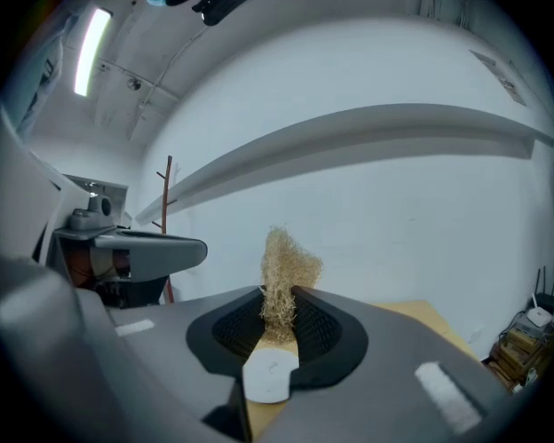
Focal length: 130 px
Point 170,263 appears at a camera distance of 90 millimetres.
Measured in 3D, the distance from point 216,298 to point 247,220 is 652 millimetres.
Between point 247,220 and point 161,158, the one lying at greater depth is point 161,158.
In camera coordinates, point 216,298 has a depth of 73 millimetres.
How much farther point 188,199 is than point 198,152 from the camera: 283 millimetres.
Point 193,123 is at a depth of 828 millimetres.
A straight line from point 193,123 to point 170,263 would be 1234 millimetres long.
